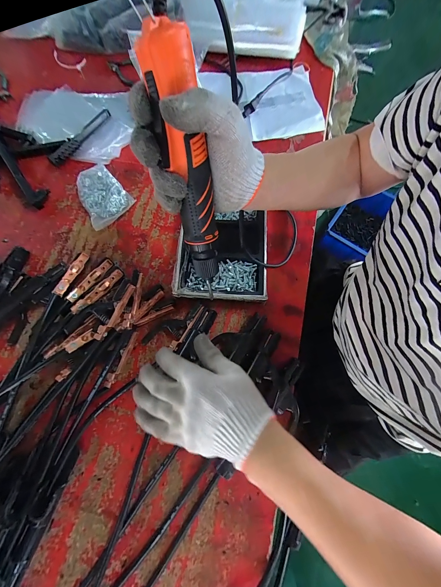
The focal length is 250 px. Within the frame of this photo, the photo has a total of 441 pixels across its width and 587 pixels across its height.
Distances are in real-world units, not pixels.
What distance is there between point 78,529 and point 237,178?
20.18 inches

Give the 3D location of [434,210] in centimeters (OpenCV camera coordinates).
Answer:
(20.7, -8.1, 23.6)

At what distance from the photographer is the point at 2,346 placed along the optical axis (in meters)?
0.427

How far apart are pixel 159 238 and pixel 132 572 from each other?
1.657 ft

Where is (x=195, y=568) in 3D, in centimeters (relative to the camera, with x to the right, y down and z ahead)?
(-3.3, 37.3, 33.5)

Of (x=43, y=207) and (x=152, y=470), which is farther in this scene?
(x=43, y=207)

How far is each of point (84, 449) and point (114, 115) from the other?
2.174 ft

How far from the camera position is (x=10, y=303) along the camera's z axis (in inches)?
16.14

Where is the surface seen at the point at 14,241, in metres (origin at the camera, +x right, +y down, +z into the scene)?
(-0.399, -0.100, 0.481)

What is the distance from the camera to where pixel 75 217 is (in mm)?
495

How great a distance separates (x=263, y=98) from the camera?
575mm

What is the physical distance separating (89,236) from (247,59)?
511mm

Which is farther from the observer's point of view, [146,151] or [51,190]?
[51,190]

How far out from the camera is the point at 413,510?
96.9 centimetres

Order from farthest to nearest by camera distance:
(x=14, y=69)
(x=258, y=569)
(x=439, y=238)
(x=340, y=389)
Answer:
(x=14, y=69)
(x=340, y=389)
(x=258, y=569)
(x=439, y=238)

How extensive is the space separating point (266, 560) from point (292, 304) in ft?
1.191

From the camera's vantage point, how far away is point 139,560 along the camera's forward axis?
338 mm

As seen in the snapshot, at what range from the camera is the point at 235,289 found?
0.423 metres

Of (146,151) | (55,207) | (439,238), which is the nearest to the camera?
(146,151)

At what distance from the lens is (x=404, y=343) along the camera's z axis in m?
0.281

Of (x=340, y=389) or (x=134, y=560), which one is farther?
(x=340, y=389)

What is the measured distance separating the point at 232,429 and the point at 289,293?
0.256 m

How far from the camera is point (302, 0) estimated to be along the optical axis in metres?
0.641
